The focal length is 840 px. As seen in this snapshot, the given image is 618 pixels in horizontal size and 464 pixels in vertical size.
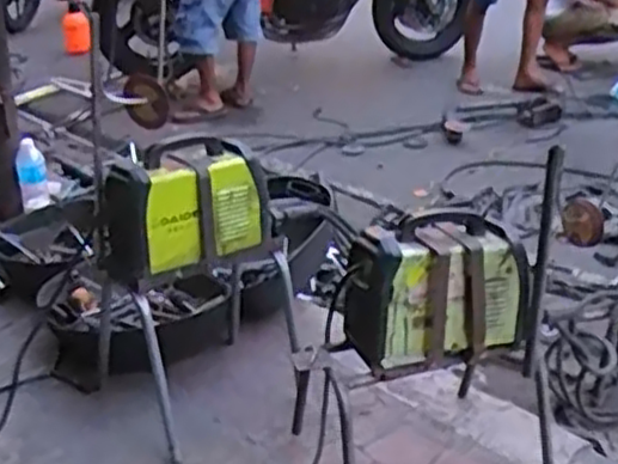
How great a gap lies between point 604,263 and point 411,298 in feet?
4.29

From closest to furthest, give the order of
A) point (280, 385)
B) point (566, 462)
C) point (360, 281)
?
point (360, 281) < point (566, 462) < point (280, 385)

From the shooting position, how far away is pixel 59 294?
195.9 cm

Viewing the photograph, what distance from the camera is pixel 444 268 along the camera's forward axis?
1358 millimetres

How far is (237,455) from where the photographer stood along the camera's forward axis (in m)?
1.67

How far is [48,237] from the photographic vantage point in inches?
91.59

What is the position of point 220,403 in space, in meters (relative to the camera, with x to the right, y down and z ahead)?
(-0.190, 0.369, 1.806)

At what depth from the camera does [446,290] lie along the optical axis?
4.535 ft

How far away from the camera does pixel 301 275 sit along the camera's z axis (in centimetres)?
211.2

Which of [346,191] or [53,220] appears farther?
[346,191]

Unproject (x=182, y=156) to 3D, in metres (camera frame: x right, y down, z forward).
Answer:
(-0.245, -0.147, 1.625)

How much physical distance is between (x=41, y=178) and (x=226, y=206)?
1.05 metres

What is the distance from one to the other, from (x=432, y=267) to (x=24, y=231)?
1.37m

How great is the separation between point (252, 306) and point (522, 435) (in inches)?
26.90

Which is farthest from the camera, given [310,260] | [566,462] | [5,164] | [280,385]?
[5,164]

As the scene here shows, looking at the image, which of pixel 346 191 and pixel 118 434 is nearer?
pixel 118 434

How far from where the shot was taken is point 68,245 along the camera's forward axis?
2335 mm

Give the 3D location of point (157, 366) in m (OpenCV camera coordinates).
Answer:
(-0.302, 0.268, 1.670)

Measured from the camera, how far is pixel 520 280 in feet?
4.71

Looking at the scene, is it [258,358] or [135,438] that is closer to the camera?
[135,438]

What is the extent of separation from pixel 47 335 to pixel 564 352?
119.3 centimetres

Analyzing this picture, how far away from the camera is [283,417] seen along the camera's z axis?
1.73 m

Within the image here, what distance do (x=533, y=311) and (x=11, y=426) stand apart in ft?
3.42
